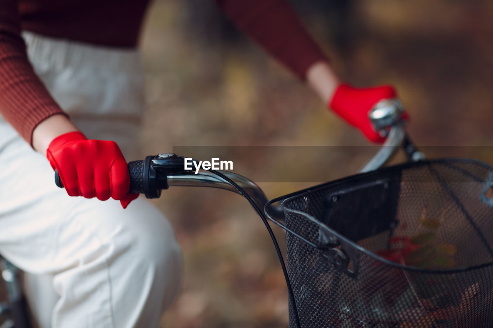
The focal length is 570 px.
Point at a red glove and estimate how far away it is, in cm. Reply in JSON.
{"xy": [91, 167], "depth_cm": 70.1}
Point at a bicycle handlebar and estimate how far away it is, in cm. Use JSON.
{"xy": [178, 175], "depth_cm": 71.1}
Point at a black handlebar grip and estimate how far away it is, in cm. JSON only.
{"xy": [131, 171], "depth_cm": 70.3}
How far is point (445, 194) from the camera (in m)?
0.858
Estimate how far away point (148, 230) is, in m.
0.809
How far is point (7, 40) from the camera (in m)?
0.794
